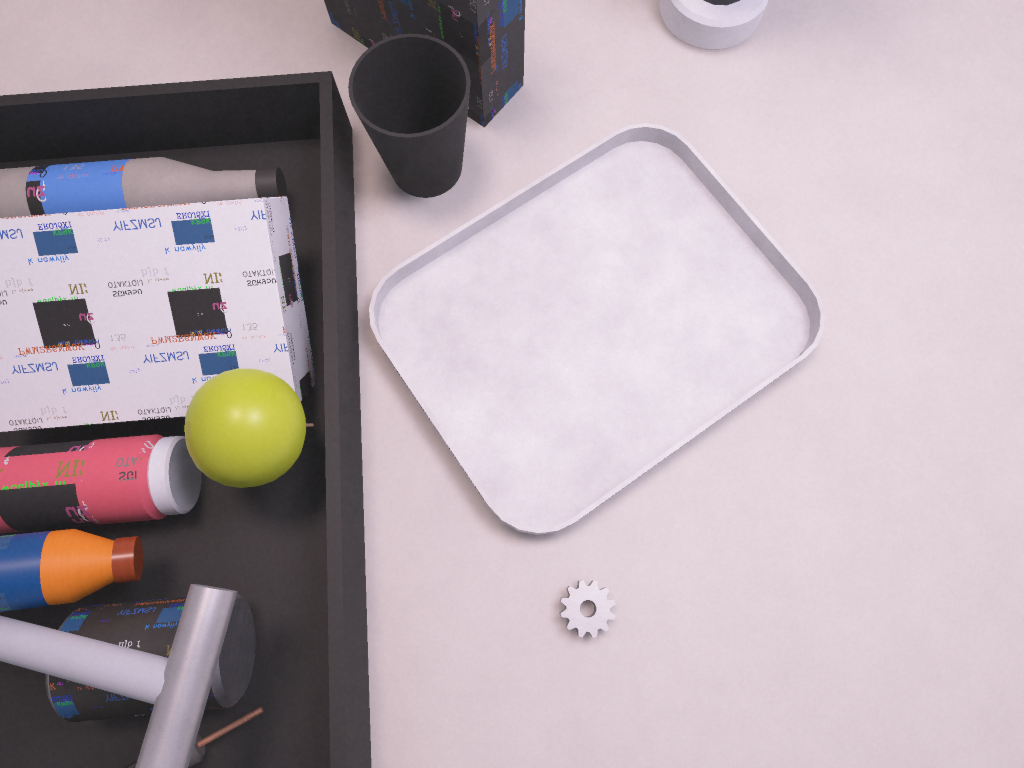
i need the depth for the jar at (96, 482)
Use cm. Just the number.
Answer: 48.4
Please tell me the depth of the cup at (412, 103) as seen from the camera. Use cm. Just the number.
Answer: 59.1
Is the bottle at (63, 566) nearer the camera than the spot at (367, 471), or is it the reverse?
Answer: bottle at (63, 566)
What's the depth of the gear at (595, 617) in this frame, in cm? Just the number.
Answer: 50.7
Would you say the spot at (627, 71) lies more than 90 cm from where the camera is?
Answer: no
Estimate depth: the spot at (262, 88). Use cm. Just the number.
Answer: 56.0
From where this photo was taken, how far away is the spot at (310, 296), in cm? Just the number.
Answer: 58.7
